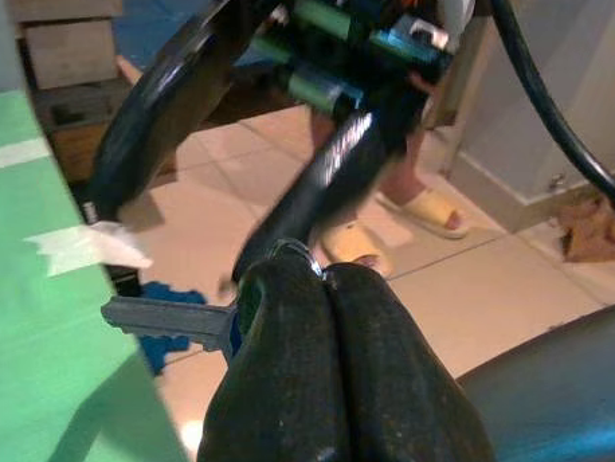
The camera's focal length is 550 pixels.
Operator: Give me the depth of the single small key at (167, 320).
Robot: 13.8 cm.
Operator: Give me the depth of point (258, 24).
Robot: 18.1 cm.
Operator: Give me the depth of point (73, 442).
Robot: 25.7 cm.
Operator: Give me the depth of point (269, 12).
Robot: 18.0 cm.
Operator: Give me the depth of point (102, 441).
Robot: 25.9 cm.
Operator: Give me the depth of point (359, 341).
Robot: 7.0 cm.
